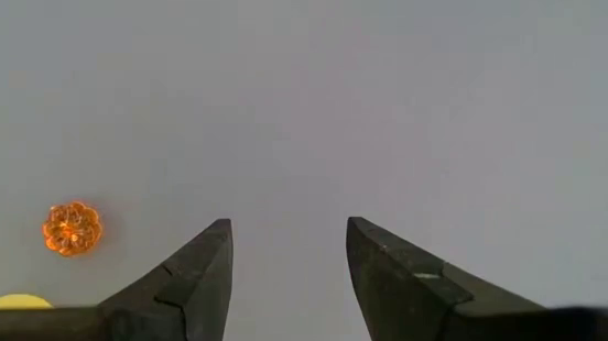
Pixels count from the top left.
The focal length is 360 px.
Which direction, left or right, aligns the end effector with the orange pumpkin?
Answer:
left
